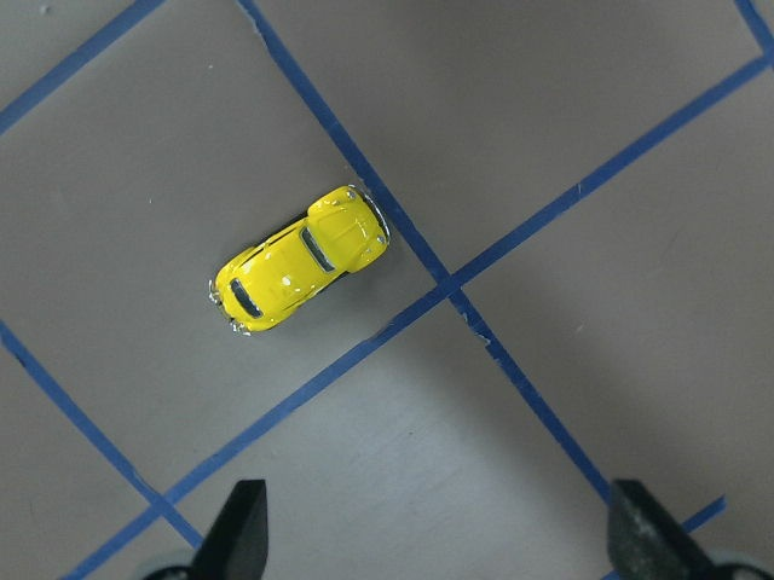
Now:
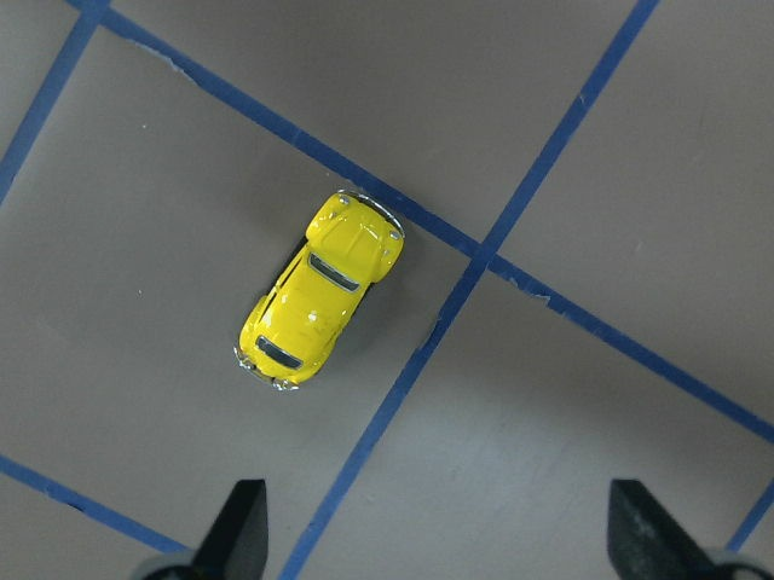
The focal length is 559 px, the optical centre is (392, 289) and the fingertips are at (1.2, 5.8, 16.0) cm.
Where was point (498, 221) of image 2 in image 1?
[472, 262]
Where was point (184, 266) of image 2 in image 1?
[195, 196]
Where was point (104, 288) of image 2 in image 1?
[121, 187]
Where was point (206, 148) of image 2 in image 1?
[254, 105]
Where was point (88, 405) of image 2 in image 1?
[66, 280]
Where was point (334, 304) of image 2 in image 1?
[307, 276]
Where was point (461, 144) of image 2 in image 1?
[465, 185]
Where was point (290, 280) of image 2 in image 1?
[279, 243]
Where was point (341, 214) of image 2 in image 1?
[343, 205]
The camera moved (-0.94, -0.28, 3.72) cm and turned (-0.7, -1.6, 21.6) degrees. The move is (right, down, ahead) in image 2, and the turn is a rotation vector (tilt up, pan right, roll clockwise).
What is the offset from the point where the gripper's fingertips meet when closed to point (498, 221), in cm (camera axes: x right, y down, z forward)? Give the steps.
Same point in image 1: (472, 262)
Lens distortion: small
Corrected for the turn = (472, 262) rotated by (0.7, 1.6, -21.6) degrees = (471, 225)
Parallax in x = 471 - 498 = -27 px
Pixels from centre = 471 - 392 = 79 px
Depth = (focal length × move right - pixels from centre × move ahead) / parallax = (559 × (-0.94) - 79 × 3.72) / (-27) = (-525.46 - 293.88) / (-27) = -819.34 / (-27) = 30.3 cm
Right of the camera = (x - centre x) × depth / focal length = (498 - 392) × 30.3 / 559 = 5.7 cm
Down from the camera = (y - centre y) × depth / focal length = (221 - 289) × 30.3 / 559 = -3.7 cm
From the fingertips = (right, down, depth) - fingertips = (5.7, -3.7, 30.3) - (1.2, 5.8, 16.0) = (4.5, -9.5, 14.3) cm
Would closing now pinch that exact spot? no
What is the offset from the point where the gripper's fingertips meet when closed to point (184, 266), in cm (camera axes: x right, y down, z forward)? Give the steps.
Same point in image 1: (195, 196)
Lens distortion: small
Corrected for the turn = (195, 196) rotated by (0.7, 1.6, -21.6) degrees = (190, 266)
Parallax in x = 190 - 184 = 6 px, too small to triangulate
Depth by eye ≈ 29.4 cm
Right of the camera = (x - centre x) × depth / focal length = (184 - 392) × 29.4 / 559 = -10.9 cm
Down from the camera = (y - centre y) × depth / focal length = (266 - 289) × 29.4 / 559 = -1.2 cm
From the fingertips = (right, down, depth) - fingertips = (-10.9, -1.2, 29.4) - (1.2, 5.8, 16.0) = (-12.1, -7.0, 13.4) cm
Would closing now pinch that exact spot? no
